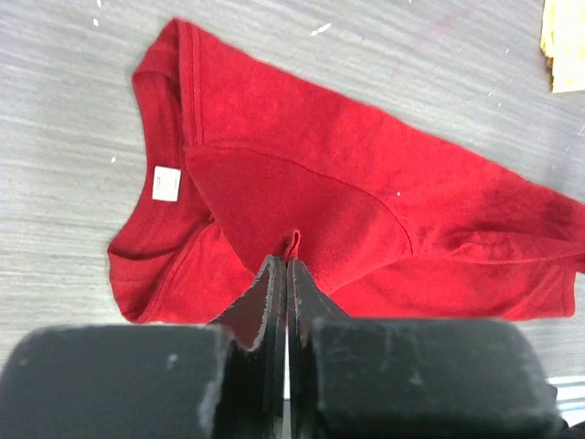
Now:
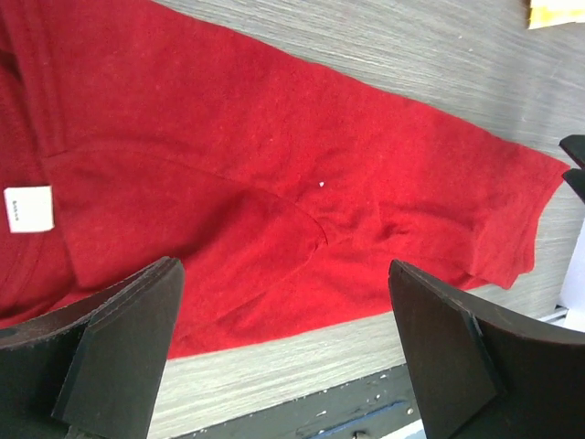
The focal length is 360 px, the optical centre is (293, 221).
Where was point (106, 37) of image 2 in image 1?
[233, 77]
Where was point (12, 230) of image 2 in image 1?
[152, 197]
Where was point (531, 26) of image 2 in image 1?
[554, 91]
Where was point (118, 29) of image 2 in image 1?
[241, 73]
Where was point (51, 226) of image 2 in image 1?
[176, 199]
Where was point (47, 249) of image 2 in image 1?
[171, 215]
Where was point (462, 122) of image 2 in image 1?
[492, 163]
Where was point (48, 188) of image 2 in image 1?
[179, 172]
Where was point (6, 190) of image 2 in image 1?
[156, 168]
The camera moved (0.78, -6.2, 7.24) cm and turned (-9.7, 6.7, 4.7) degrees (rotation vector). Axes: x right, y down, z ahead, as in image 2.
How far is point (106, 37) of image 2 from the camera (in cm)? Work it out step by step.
Same point in image 1: (233, 77)
Lens distortion: small
Without the rotation = (233, 77) rotated by (9.7, -6.7, -4.7) degrees = (165, 3)
Shift in x = 165 − 106 = 59 px
Pixels from centre = 165 − 293 = -128 px
Depth = (focal length × move right − pixels from centre × move ahead) / shift = (360 × 0.78 − (-128) × 7.24) / 59 = (280.8 − (-926.72)) / 59 = 1207.52 / 59 = 20.5 cm
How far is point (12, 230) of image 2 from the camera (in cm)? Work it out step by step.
Same point in image 1: (152, 197)
Lens distortion: small
Without the rotation = (152, 197) rotated by (9.7, -6.7, -4.7) degrees = (92, 146)
Shift in y = 146 − 230 = -84 px
Pixels from centre = 146 − 221 = -75 px
Depth = (focal length × move down − pixels from centre × move ahead) / shift = (360 × (-6.2) − (-75) × 7.24) / (-84) = (-2232 − (-543)) / (-84) = -1689 / (-84) = 20.1 cm
